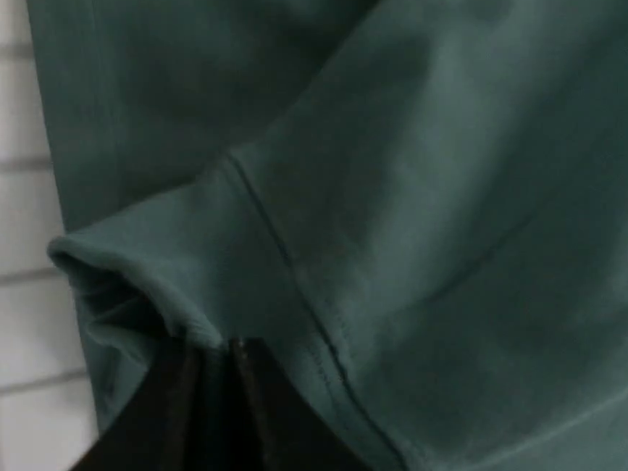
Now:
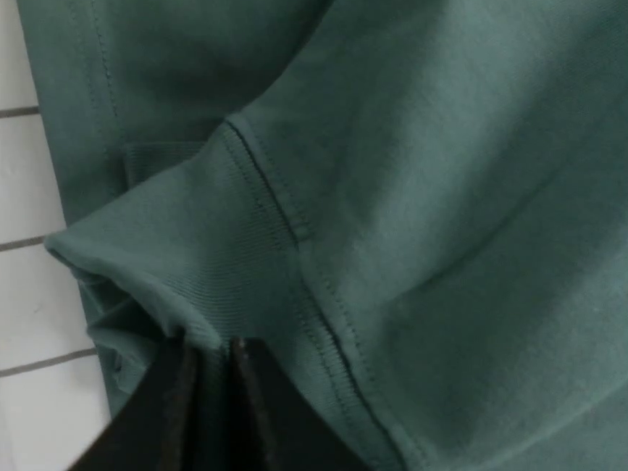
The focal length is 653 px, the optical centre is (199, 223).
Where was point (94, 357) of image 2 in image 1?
[85, 381]
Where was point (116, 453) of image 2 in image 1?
on the gripper
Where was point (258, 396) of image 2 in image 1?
on the gripper
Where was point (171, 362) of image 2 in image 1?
on the gripper
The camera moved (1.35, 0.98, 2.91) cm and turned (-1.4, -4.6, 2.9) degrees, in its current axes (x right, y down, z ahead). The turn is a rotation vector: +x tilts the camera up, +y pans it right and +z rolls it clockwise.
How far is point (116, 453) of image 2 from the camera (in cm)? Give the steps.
Same point in image 1: it moves with the camera, so can't triangulate
Estimated depth: about 7.8 cm
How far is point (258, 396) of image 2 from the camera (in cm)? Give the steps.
Same point in image 1: it moves with the camera, so can't triangulate
Estimated depth: about 9.3 cm
